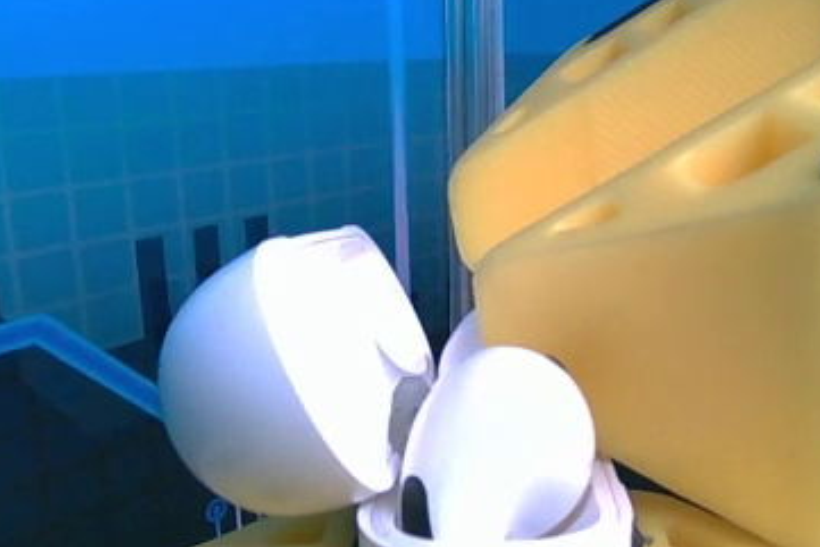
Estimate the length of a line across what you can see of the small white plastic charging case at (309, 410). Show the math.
Actual size ≈ 1.9 cm
Opposite edges: (238, 258), (352, 503)
Apparent size = √((352 - 238)² + (503 - 258)²) = 270 px
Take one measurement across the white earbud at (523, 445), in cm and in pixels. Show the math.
Actual size ≈ 1.4 cm
Opposite edges: (407, 445), (593, 445)
Apparent size = 593 - 407 = 186 px
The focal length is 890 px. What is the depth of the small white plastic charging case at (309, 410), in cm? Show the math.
Depth = focal length × actual size / apparent size = 890 × 1.9 / 270 = 6.3 cm
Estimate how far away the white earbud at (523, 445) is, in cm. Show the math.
Depth = focal length × actual size / apparent size = 890 × 1.4 / 186 = 6.7 cm
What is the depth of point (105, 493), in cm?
57.1
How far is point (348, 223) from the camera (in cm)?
71.2
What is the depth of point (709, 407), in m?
0.071
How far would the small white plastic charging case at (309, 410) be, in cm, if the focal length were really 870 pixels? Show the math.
Depth = focal length × actual size / apparent size = 870 × 1.9 / 270 = 6.1 cm
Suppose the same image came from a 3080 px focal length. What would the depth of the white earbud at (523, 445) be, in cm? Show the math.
Depth = focal length × actual size / apparent size = 3080 × 1.4 / 186 = 23.2 cm
